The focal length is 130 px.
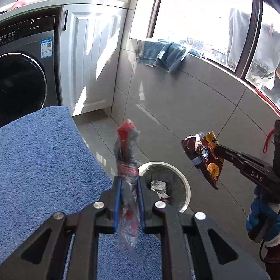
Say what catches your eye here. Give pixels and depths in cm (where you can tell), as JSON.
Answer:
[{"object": "white cabinet", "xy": [88, 60], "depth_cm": 66.5}, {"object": "white-rimmed trash bin", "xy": [183, 183], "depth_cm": 51.9}, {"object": "blue towel-covered table", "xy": [24, 168], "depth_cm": 19.2}, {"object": "dark front-loading washing machine", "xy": [9, 86]}, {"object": "blue towel", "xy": [164, 54], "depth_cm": 49.6}]

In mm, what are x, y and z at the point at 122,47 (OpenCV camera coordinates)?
(-99, -609, 715)

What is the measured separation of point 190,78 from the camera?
1.558 feet

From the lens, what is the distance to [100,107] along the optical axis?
994 mm

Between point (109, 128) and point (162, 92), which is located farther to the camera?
point (109, 128)

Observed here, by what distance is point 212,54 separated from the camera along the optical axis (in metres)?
0.476

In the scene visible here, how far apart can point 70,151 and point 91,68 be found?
688 millimetres

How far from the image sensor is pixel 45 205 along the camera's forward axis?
0.163m

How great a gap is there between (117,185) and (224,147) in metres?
0.192

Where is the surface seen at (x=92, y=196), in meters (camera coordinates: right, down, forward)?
(-0.081, 0.097, 0.201)

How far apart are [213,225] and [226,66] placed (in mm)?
669

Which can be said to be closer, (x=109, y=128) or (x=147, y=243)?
(x=147, y=243)

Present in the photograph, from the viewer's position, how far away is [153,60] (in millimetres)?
571

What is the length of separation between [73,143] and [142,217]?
255mm

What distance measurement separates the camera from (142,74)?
684 mm

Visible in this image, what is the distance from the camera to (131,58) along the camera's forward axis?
0.698 meters

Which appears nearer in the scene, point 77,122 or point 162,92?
point 162,92

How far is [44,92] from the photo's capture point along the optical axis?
0.566 metres
